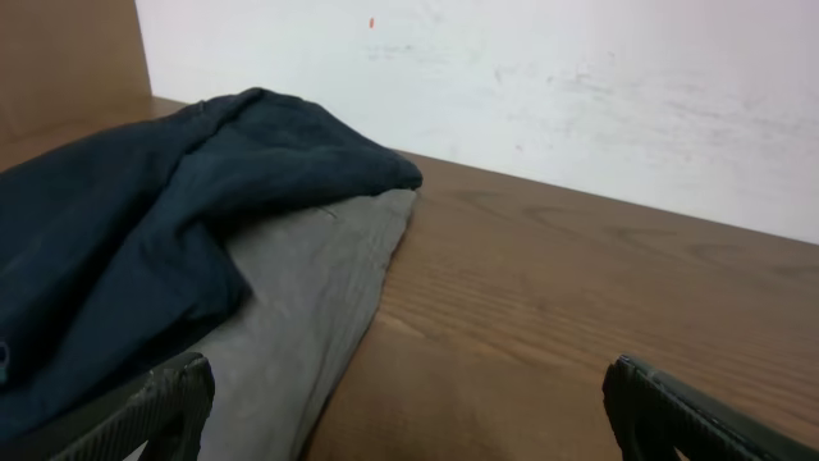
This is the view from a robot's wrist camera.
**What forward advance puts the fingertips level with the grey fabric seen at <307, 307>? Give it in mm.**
approximately 151mm

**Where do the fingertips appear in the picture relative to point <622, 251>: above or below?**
below

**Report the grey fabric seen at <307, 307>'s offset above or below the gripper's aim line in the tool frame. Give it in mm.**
93mm down

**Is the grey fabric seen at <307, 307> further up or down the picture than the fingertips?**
up

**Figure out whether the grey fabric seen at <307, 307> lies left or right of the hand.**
left

